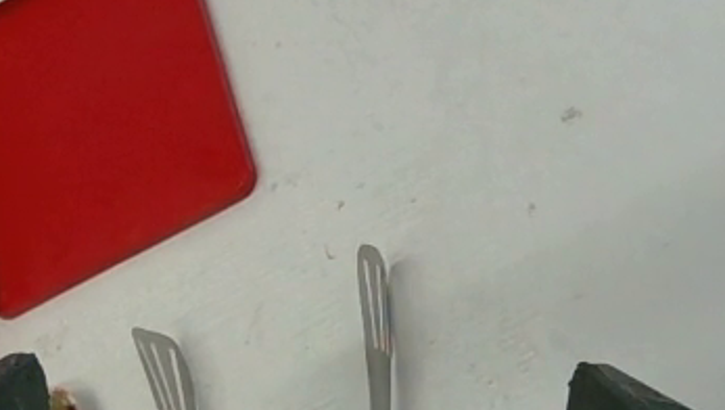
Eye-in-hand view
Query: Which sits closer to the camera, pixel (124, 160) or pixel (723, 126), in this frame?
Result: Pixel (723, 126).
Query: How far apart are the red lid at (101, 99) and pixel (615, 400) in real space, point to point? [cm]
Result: 53.1 centimetres.
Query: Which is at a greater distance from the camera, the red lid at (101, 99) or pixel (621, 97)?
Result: The red lid at (101, 99).
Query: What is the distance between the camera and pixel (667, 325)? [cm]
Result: 41.6 centimetres.
